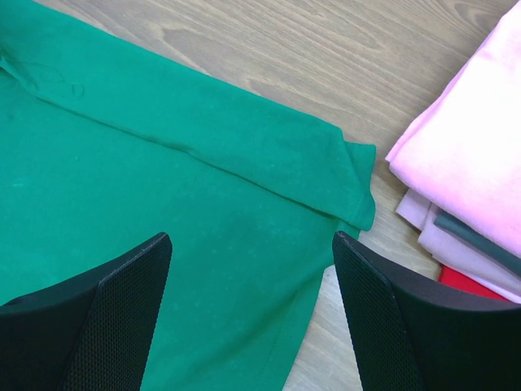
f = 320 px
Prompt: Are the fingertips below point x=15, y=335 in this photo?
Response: No.

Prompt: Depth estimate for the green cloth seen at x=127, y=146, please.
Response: I'd say 29.6 centimeters.

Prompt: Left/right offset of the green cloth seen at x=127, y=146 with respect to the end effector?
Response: Around 11.9 centimeters left.

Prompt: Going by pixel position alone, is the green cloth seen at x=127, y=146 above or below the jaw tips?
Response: In the picture, the green cloth seen at x=127, y=146 is above the jaw tips.

